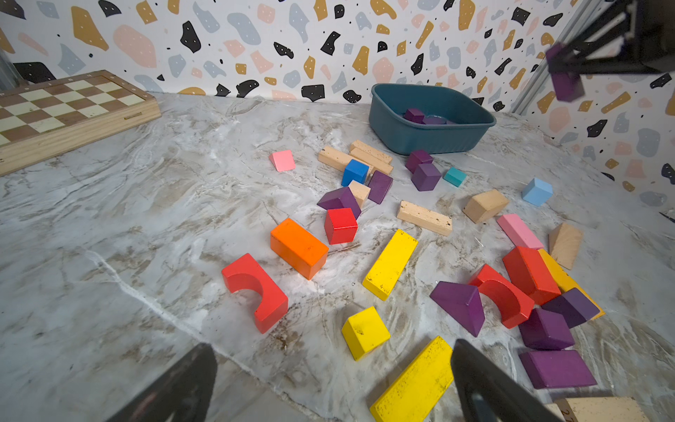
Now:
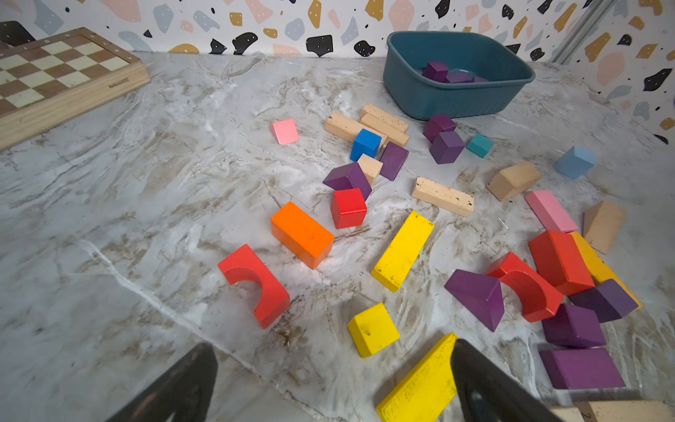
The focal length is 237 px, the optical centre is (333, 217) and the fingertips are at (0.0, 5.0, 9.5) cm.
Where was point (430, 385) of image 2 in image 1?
[420, 383]
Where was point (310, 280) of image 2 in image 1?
[306, 290]
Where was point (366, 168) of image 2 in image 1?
[355, 192]
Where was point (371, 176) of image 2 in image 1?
[360, 199]
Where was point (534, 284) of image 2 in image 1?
[508, 292]
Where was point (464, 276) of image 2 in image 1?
[446, 286]
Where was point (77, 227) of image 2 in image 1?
[84, 239]
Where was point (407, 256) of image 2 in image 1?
[395, 268]
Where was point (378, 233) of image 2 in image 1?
[368, 248]
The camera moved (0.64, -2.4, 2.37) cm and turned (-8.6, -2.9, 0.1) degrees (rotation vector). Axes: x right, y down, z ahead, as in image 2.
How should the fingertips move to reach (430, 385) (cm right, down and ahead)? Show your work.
Same point in image 1: (420, 383)
Lens distortion: small
Without the rotation = (420, 383) rotated by (8.6, 2.9, -0.1) degrees = (426, 337)
Parallax in y = 337 - 385 = -48 px
Pixels from centre = 337 - 217 = 120 px
Depth = (focal length * move down - pixels from centre * move ahead) / parallax = (237 * (-2.4) - 120 * 2.37) / (-48) = (-568.8 - 284.4) / (-48) = -853.2 / (-48) = 17.8 cm
Right of the camera: about 7.3 cm
Down from the camera: about 11.8 cm
Offset = (right, down, depth) - fingertips = (7.3, 11.8, 17.8) - (0.0, 5.0, 9.5) = (7.3, 6.8, 8.3) cm
Would closing now pinch that exact spot? no
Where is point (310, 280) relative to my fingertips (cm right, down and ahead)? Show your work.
Same point in image 1: (306, 290)
Lens distortion: small
Without the rotation = (306, 290) rotated by (8.6, 2.9, -0.1) degrees = (319, 252)
Parallax in y = 252 - 280 = -28 px
Pixels from centre = 252 - 217 = 35 px
Depth = (focal length * move down - pixels from centre * move ahead) / parallax = (237 * (-2.4) - 35 * 2.37) / (-28) = (-568.8 - 82.95) / (-28) = -651.75 / (-28) = 23.3 cm
Right of the camera: about -2.3 cm
Down from the camera: about 5.8 cm
Offset = (right, down, depth) - fingertips = (-2.3, 5.8, 23.3) - (0.0, 5.0, 9.5) = (-2.3, 0.8, 13.8) cm
Would closing now pinch that exact spot? no
